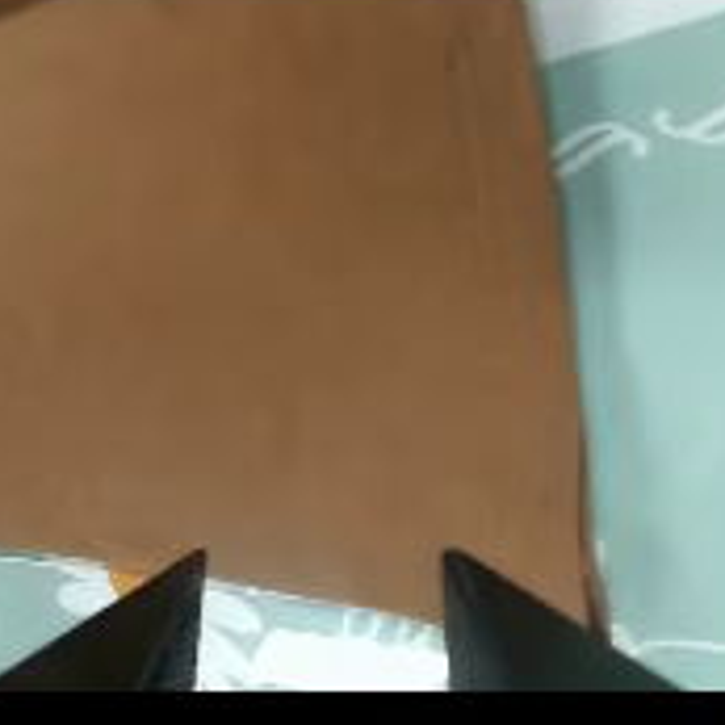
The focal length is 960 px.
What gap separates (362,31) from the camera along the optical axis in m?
0.225

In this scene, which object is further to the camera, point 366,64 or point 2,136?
point 2,136

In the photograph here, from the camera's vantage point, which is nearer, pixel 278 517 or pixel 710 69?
pixel 710 69

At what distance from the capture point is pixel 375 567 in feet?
0.931

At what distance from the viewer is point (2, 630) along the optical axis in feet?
1.424

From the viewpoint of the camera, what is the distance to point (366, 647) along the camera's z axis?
0.301 metres

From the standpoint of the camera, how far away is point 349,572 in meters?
0.290

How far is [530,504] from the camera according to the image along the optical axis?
247 millimetres

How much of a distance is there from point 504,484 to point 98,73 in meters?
0.163

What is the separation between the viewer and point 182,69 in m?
0.258

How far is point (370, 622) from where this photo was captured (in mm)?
296

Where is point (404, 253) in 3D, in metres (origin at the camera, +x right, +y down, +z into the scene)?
(0.010, -0.027, 0.242)

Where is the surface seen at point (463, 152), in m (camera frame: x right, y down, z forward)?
(0.023, -0.049, 0.226)

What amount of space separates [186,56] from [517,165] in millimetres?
96

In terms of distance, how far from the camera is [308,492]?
0.284 meters

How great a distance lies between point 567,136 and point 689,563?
10.3cm

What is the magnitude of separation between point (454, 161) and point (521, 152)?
0.054ft

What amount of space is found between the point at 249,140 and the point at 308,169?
20mm

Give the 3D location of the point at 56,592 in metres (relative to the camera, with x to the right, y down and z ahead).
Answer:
(-0.128, 0.096, 0.393)

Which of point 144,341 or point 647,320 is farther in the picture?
point 144,341
